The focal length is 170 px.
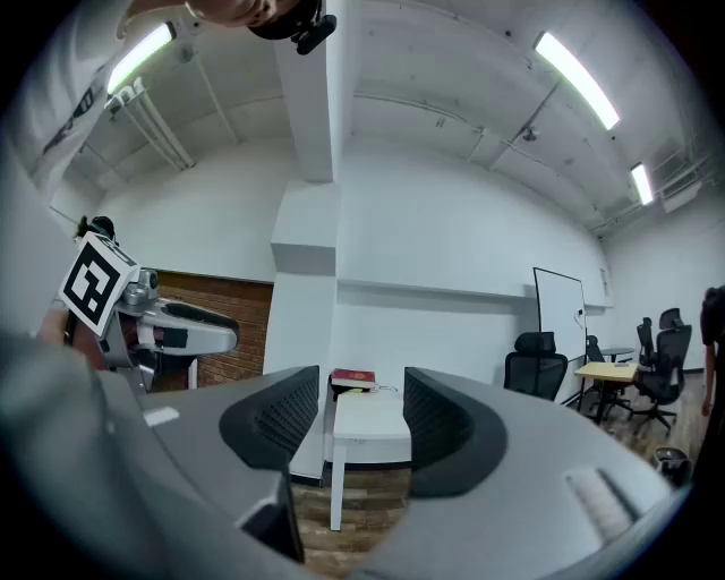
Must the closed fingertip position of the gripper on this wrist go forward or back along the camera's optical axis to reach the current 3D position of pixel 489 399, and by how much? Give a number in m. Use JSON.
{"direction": "back", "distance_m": 0.059}

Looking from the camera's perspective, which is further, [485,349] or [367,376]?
[485,349]

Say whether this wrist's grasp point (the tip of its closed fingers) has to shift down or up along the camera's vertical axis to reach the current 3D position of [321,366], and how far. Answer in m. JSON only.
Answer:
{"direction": "down", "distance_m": 0.416}

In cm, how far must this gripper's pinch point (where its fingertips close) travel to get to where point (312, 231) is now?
97.4

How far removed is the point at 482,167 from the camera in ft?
4.702

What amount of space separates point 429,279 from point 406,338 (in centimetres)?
44.8

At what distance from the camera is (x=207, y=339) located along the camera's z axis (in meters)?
0.129

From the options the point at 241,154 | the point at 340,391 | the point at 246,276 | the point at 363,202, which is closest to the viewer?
the point at 340,391

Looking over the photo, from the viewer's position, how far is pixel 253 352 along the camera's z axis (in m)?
1.106

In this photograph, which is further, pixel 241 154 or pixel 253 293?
pixel 241 154

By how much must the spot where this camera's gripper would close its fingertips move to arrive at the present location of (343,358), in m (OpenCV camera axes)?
(-0.114, 0.445, 1.026)

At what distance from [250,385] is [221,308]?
1548 millimetres

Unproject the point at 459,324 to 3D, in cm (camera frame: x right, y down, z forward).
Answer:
(76.0, 29.3, 120.8)

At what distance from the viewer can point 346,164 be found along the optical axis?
1305mm

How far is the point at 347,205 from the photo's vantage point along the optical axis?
1208mm

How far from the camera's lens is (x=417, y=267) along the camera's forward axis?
3.704ft

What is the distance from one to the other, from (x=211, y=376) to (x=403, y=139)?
2.807 metres

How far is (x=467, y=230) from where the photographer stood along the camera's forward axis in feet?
4.012

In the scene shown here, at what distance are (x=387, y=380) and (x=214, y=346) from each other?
1191mm

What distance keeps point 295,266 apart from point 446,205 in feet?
4.196

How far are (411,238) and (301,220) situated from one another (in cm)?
75.2

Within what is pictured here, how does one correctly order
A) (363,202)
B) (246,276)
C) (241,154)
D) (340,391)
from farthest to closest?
(241,154) > (363,202) > (246,276) > (340,391)

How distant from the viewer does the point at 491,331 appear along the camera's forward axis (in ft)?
3.947

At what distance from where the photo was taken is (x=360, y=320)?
119.5cm

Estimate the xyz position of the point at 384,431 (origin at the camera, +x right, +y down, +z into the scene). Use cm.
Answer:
(9.0, 55.7, 54.4)

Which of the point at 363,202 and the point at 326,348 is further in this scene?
the point at 363,202

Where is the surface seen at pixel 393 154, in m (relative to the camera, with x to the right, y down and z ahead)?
(0.305, -1.248, 1.369)
